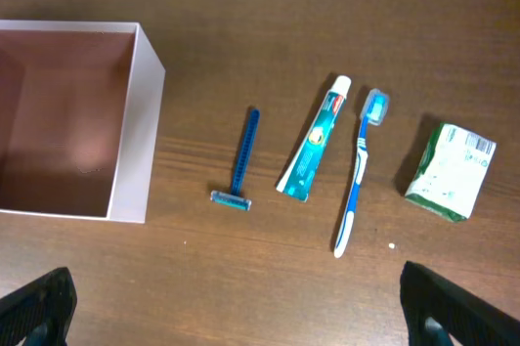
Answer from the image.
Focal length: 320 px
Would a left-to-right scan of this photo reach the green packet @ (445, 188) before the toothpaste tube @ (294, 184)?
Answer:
no
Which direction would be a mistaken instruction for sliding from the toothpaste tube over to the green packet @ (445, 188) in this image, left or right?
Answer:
left
